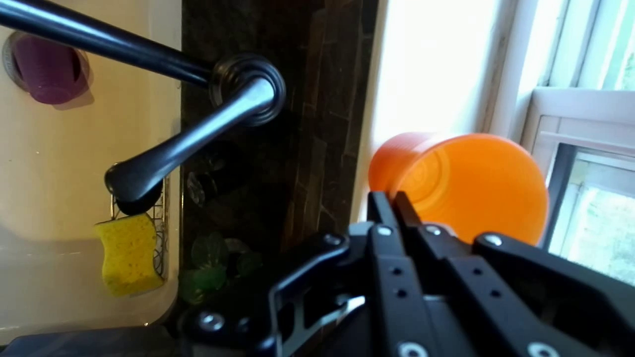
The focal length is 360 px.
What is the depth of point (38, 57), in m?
0.558
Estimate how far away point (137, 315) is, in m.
0.529
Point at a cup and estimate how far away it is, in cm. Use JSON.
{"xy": [481, 183], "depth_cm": 20.0}
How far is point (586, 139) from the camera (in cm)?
21.2
